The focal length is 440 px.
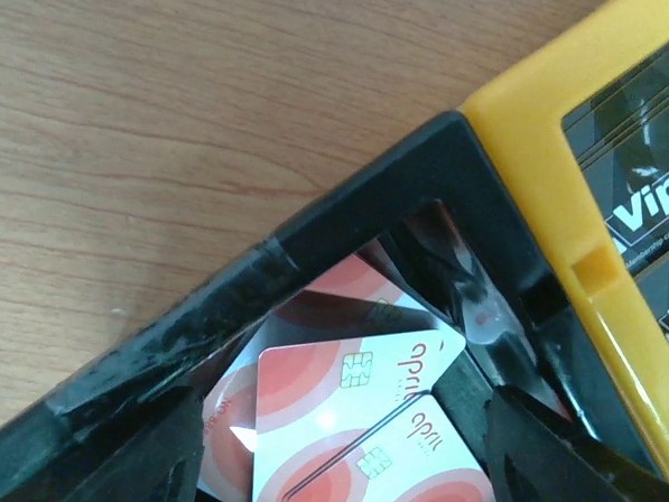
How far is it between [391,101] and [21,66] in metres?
0.11

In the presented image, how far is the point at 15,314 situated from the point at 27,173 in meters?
0.05

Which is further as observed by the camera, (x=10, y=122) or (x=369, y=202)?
(x=10, y=122)

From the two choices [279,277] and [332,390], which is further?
[332,390]

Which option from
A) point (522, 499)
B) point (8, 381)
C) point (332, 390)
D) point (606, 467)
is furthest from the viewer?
point (8, 381)

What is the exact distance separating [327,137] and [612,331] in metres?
0.10

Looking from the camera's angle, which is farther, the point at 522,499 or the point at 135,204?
the point at 135,204

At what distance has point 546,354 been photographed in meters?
0.08

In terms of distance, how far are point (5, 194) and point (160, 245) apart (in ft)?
0.16

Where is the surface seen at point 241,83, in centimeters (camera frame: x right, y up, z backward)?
(-2.9, 5.2, -13.6)

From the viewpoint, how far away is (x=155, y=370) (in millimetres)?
70

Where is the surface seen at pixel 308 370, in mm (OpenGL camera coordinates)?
(-7, -33, -120)

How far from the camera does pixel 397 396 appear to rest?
13.1cm

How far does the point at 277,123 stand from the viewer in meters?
0.14

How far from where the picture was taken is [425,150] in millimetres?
70

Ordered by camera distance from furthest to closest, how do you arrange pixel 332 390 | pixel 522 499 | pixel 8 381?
pixel 8 381
pixel 332 390
pixel 522 499

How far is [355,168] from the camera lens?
0.14 metres

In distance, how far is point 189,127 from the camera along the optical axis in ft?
0.45

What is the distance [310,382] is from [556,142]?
0.08 m

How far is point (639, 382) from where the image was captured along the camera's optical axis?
84mm

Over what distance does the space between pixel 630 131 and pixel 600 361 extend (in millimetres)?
96

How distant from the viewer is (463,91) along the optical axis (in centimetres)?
14.3

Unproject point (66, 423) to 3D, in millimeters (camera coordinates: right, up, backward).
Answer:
(-43, -27, -69)
